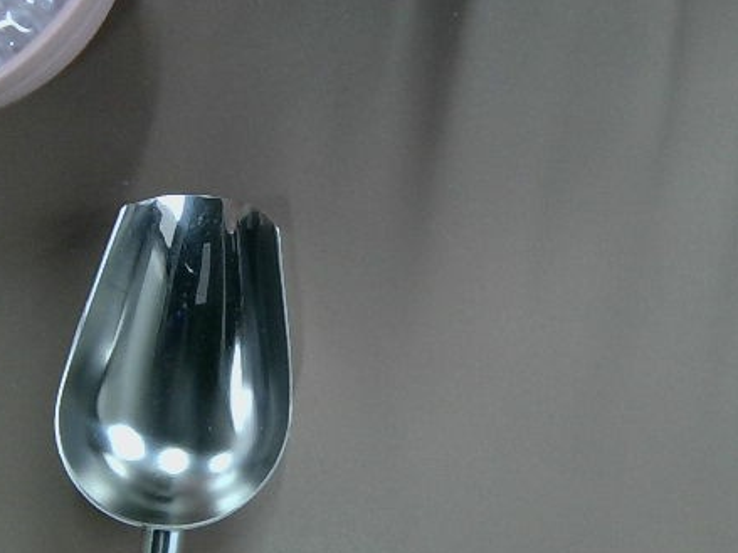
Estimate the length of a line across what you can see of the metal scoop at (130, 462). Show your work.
Physical size ≈ 8.4 cm
Opposite edges: (55, 442), (253, 497)
Size in the image = √((253 - 55)² + (497 - 442)²) = 205 px
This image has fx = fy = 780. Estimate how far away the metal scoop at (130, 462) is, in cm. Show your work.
Distance = focal length × physical size / size in the image = 780 × 8.4 / 205 = 32.0 cm
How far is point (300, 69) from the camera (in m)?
0.361
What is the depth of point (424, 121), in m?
0.366
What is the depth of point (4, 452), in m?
0.362
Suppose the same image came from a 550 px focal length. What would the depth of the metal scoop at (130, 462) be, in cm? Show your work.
Distance = focal length × physical size / size in the image = 550 × 8.4 / 205 = 22.5 cm
